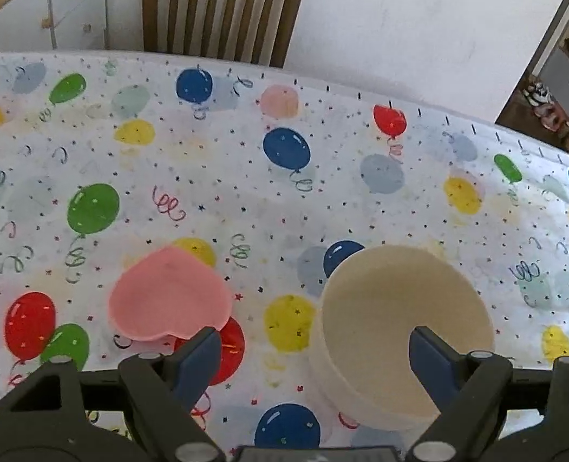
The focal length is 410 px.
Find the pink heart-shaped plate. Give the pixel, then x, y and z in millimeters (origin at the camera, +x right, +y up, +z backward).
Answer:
(169,296), at (-73, -41, -248)

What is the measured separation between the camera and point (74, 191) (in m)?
0.30

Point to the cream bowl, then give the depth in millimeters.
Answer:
(402, 310), 248 millimeters

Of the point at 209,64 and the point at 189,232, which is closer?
the point at 189,232

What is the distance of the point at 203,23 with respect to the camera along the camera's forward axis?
100.4 centimetres

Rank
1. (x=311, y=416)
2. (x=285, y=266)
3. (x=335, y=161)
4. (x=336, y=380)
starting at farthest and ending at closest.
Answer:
(x=335, y=161) > (x=285, y=266) > (x=311, y=416) > (x=336, y=380)

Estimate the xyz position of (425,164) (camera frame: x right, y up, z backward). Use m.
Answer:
(0.144, 0.069, -0.397)

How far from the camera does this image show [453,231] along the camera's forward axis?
0.35 m

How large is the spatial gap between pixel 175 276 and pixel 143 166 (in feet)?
0.41

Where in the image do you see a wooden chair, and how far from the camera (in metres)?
(223, 1), 0.950 metres

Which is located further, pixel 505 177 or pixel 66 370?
pixel 505 177

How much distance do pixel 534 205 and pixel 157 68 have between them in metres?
0.45

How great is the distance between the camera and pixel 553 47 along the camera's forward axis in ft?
7.41

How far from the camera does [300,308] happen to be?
0.914 feet

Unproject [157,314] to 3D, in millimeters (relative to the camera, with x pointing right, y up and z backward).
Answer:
(-80, -51, -240)

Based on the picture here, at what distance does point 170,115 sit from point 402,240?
0.25 metres

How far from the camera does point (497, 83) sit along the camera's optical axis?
111.7 centimetres

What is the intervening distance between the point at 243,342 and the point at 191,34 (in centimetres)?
102.2

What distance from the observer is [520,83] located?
2.40m

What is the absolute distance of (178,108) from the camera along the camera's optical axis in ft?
1.26
